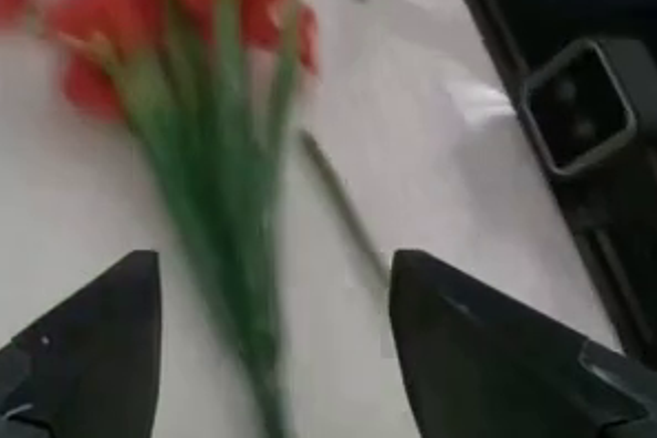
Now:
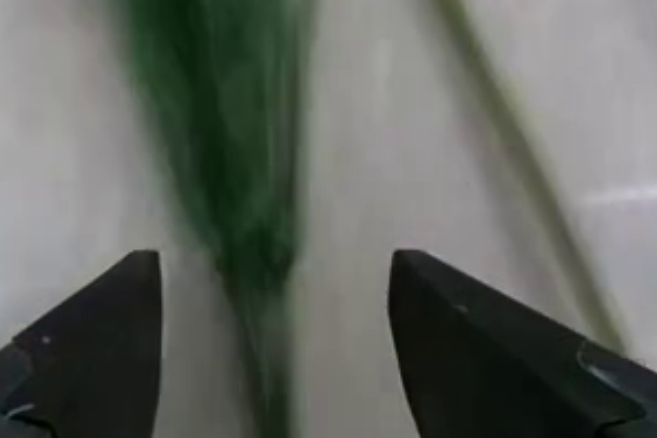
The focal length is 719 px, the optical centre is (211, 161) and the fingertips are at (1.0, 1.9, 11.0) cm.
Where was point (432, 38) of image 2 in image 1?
[341, 234]
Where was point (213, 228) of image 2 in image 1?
[238, 337]
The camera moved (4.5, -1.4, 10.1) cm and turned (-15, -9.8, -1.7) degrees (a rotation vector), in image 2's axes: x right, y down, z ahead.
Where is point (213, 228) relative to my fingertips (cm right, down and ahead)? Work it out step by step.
In image 1: (238, 337)
Lens distortion: small
Without the rotation = (238, 337) rotated by (15, 9.8, 1.7) degrees = (359, 149)
Disparity in x = 359 - 213 = 146 px
Pixels from centre = 359 - 211 = 148 px
Depth = (focal length · move right - pixels from centre · move ahead) / disparity = (719 · 4.5 - 148 · 10.1) / 146 = (3235.5 - 1494.8) / 146 = 1740.7 / 146 = 11.9 cm
Right of the camera = (x - centre x) · depth / focal length = (213 - 211) · 11.9 / 719 = 0.0 cm
Down from the camera = (y - centre y) · depth / focal length = (228 - 161) · 11.9 / 719 = 1.1 cm
Offset = (right, down, depth) - fingertips = (0.0, 1.1, 11.9) - (1.0, 1.9, 11.0) = (-1.0, -0.8, 0.9) cm
Would closing now pinch that exact spot? maybe
